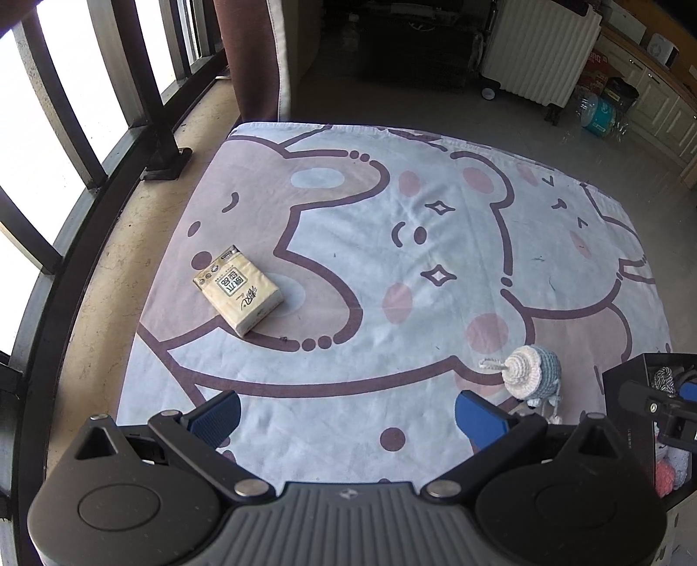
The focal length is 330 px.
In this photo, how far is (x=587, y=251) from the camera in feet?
1.205

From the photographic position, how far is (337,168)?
0.385m

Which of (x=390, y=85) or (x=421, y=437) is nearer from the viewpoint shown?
(x=421, y=437)

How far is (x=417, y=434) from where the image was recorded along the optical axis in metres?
0.257

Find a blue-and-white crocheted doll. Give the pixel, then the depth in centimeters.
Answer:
(534, 370), 23.7 centimeters

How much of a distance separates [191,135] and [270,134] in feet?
0.802

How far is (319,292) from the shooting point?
1.009 ft

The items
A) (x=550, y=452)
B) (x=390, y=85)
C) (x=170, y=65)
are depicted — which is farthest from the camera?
(x=390, y=85)

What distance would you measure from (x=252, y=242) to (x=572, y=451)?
13.11 inches

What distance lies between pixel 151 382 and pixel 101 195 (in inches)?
9.74

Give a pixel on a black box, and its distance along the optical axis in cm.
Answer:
(627,374), 24.8 cm

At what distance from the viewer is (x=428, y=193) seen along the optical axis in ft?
1.232

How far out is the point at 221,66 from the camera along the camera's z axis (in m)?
0.507

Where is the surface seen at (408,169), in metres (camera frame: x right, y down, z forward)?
(0.078, -0.195, 0.390)

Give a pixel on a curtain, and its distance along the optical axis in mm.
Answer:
(253, 56), 355 mm

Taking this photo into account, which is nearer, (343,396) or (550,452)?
(550,452)

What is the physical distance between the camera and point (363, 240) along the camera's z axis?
1.106ft

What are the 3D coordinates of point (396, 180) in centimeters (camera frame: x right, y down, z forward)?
(5.9, -17.4, 38.1)

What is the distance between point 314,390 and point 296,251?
0.474 ft

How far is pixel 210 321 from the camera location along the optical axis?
294 mm

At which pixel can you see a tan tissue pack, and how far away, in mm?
[238, 290], 278 mm
